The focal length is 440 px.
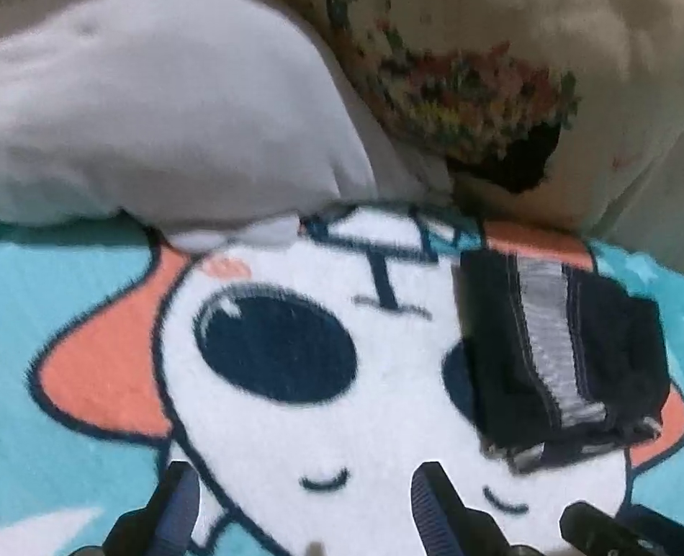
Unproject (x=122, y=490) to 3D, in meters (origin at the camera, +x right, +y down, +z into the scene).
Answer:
(-0.114, 0.108, 0.190)

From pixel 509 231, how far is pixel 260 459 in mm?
318

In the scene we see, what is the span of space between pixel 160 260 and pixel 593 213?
41.1cm

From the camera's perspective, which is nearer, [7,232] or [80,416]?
[80,416]

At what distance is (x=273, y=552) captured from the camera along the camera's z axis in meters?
0.19

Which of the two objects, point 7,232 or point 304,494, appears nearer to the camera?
point 304,494

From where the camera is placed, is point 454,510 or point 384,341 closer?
point 454,510

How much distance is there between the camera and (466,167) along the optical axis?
373mm

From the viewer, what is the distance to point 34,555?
0.500ft

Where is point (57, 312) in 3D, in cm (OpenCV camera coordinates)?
(-19.4, 1.7, 25.9)

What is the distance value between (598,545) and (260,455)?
17.4cm

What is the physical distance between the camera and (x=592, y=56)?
24.4 centimetres

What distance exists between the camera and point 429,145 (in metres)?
0.36

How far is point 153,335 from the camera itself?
26.2cm

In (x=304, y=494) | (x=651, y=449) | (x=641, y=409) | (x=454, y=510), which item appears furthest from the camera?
(x=651, y=449)

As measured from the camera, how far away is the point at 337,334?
0.29 m

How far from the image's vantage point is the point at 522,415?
0.24 meters

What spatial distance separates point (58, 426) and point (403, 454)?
0.20 meters

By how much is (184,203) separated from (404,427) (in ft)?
0.69

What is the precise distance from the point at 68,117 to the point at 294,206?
18.0 centimetres

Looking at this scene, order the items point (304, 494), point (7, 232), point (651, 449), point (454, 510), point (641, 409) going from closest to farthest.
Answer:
point (454, 510)
point (304, 494)
point (641, 409)
point (651, 449)
point (7, 232)

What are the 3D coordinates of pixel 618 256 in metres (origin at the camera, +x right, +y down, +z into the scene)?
(0.321, -0.038, 0.443)

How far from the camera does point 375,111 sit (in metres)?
0.34
